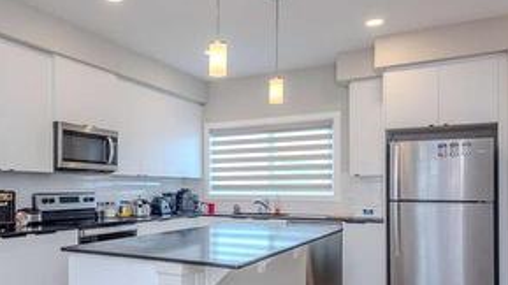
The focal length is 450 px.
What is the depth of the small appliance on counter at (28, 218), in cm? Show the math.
Edge pixels: (15, 218), (41, 218)
Physical size ≈ 21.7 cm
Size in the image = 41 - 15 = 26 px
Distance from the camera = focal length × physical size / size in the image = 450 × 21.7 / 26 = 375.6 cm
